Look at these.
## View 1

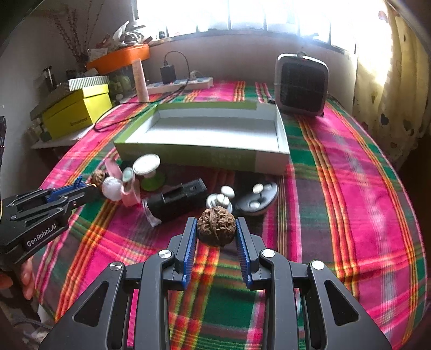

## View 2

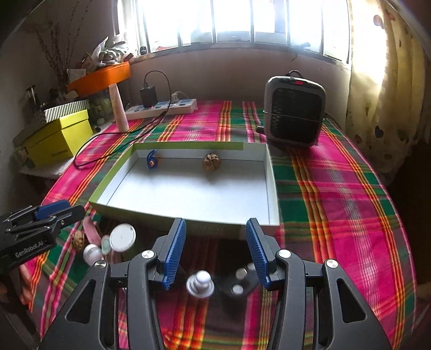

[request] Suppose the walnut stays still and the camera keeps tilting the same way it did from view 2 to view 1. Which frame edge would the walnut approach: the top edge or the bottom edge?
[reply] the bottom edge
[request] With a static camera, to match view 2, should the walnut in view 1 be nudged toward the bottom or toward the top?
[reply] toward the top
